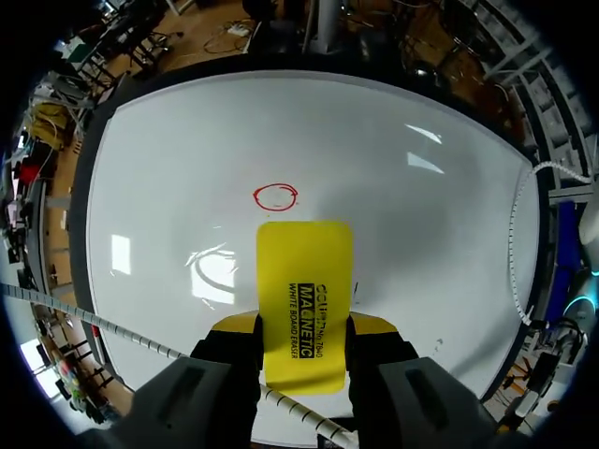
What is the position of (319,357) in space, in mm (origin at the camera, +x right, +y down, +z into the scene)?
(8, 67, 87)

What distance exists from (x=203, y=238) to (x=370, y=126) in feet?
0.697

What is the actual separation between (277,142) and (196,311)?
20.7 centimetres

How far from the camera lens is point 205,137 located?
0.186 metres

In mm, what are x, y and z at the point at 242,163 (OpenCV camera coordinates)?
(-62, -67, 186)

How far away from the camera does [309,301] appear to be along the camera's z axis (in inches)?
3.48

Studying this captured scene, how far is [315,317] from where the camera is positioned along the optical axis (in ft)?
0.288

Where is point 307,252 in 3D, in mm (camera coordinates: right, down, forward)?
(1, 11, 91)

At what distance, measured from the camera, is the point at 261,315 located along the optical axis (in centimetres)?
8.9

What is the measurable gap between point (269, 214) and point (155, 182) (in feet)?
0.507

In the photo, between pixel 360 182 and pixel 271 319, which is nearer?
pixel 271 319

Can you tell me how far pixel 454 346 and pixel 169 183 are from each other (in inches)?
17.10

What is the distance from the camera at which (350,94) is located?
0.183m

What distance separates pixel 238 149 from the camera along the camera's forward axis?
0.186m

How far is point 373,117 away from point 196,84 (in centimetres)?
23.7

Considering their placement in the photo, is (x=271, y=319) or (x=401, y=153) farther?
(x=401, y=153)

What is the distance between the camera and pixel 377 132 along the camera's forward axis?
0.602 ft

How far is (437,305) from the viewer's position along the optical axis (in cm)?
18.4

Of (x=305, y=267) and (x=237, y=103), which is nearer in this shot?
(x=305, y=267)

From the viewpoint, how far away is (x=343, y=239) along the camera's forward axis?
0.092 meters

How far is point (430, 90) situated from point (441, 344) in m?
0.350
